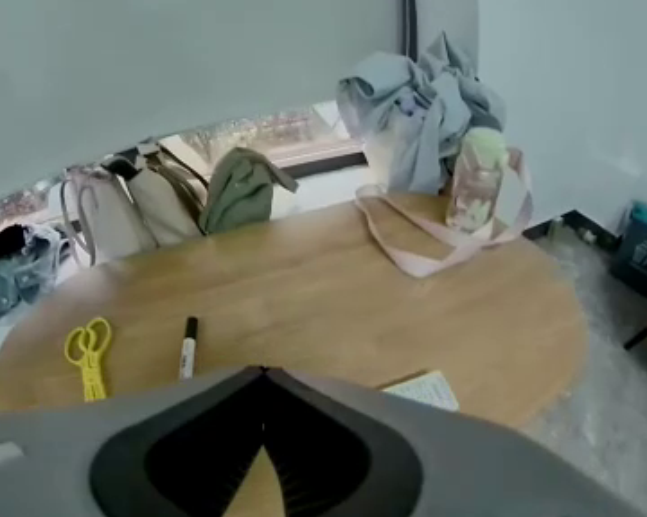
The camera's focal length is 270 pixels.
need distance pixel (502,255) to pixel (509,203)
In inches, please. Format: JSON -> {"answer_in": 3.4}
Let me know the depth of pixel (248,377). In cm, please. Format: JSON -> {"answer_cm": 9.6}
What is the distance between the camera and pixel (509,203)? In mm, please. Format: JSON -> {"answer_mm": 423}
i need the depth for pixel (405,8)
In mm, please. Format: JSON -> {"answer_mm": 636}
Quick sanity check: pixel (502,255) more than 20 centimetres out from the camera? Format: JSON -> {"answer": true}
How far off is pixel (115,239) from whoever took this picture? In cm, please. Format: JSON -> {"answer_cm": 47.8}
